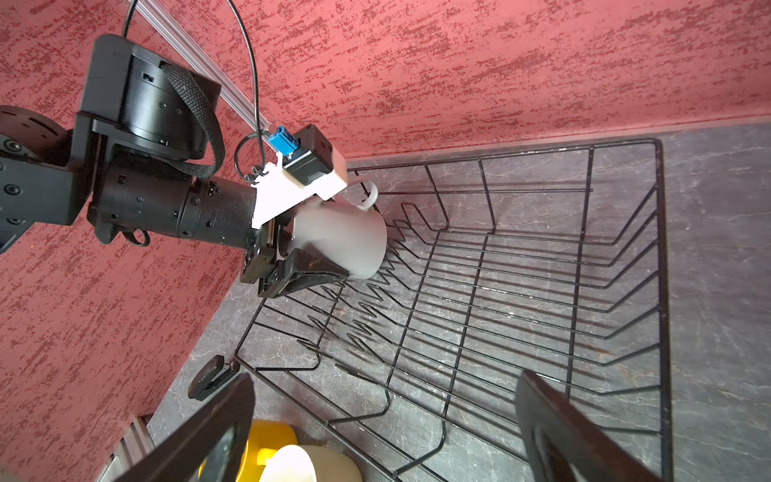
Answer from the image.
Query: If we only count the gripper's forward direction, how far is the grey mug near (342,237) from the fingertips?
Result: 188 millimetres
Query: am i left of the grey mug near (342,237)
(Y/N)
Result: N
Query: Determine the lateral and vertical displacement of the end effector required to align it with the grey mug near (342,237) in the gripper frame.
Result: left 42 millimetres, down 39 millimetres
